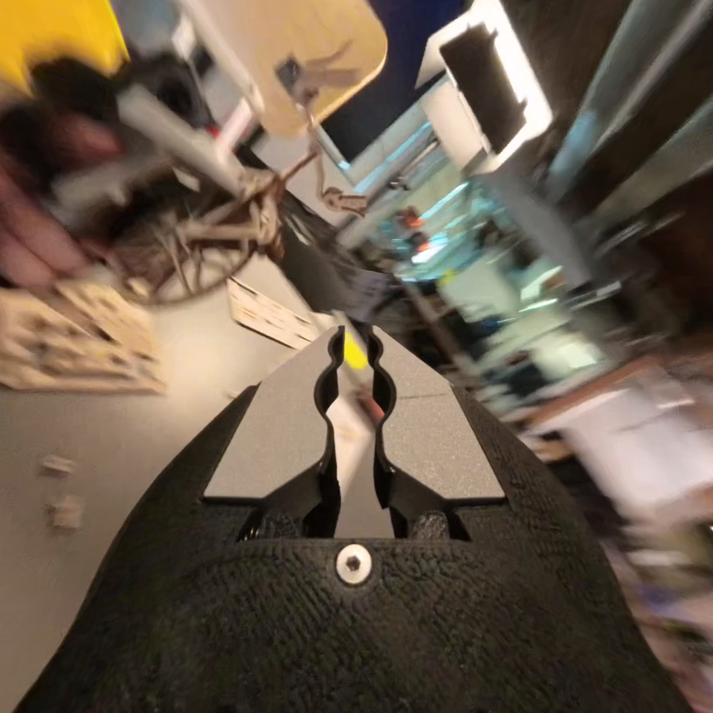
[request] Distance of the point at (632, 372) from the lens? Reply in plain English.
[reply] The point at (632, 372) sits 4.178 metres from the camera.
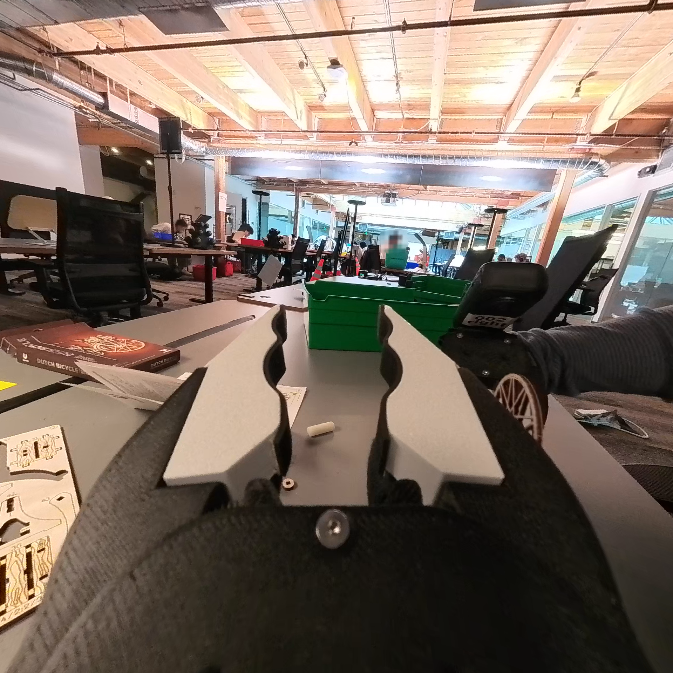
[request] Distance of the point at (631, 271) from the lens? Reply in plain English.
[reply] The point at (631, 271) sits 4.683 metres from the camera.
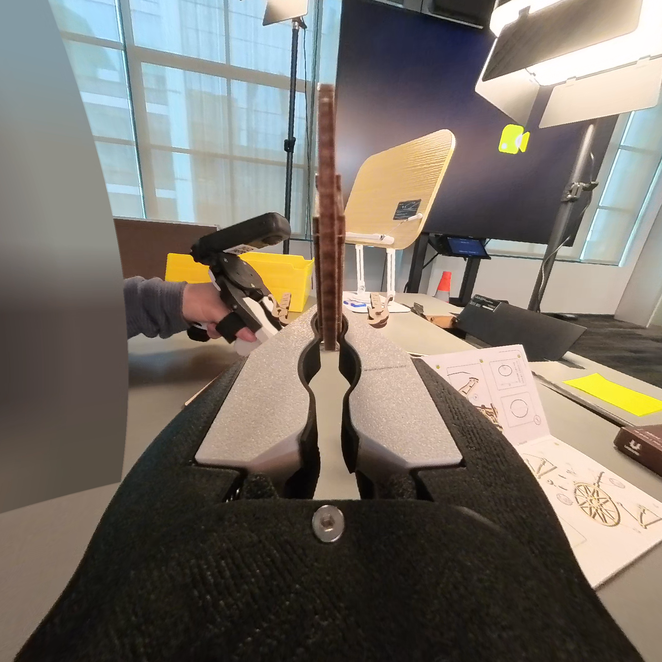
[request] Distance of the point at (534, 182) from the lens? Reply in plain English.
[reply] The point at (534, 182) sits 1.658 metres from the camera.
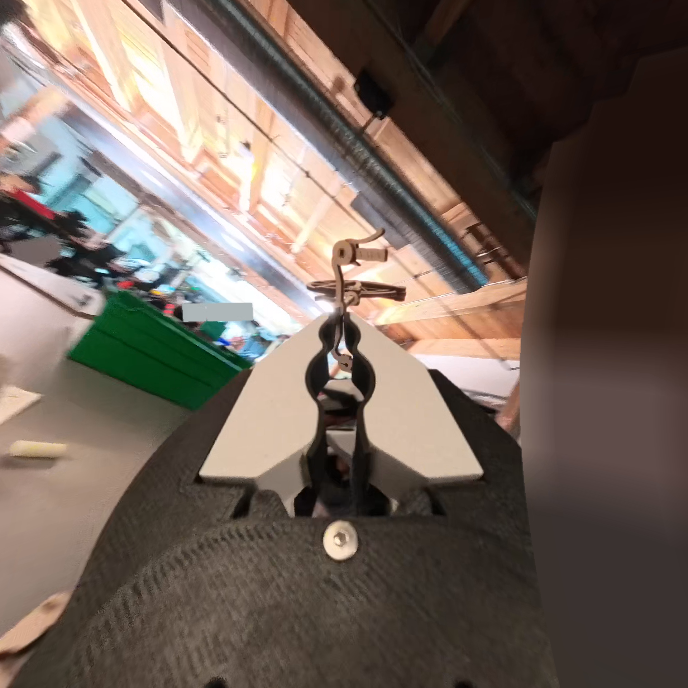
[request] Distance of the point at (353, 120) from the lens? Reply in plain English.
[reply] The point at (353, 120) sits 2.371 metres from the camera.
